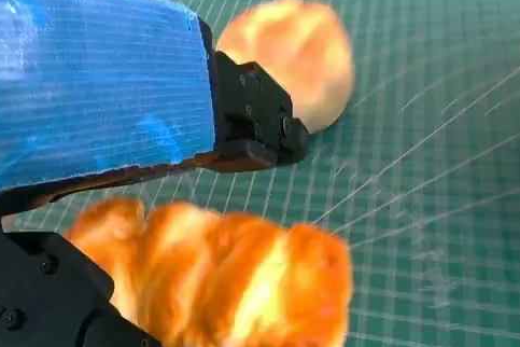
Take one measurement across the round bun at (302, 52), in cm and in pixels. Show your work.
Actual size ≈ 6.9 cm
Edges: (251, 7), (350, 96)
Size in the image = sqrt((350 - 251)^2 + (96 - 7)^2) = 133 px
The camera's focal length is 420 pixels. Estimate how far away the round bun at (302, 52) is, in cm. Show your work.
Depth = focal length * actual size / size in the image = 420 * 6.9 / 133 = 21.8 cm
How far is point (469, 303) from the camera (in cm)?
16.0
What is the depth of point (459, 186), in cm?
18.9
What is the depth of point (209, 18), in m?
0.308
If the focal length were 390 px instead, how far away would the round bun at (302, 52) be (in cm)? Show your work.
Depth = focal length * actual size / size in the image = 390 * 6.9 / 133 = 20.2 cm
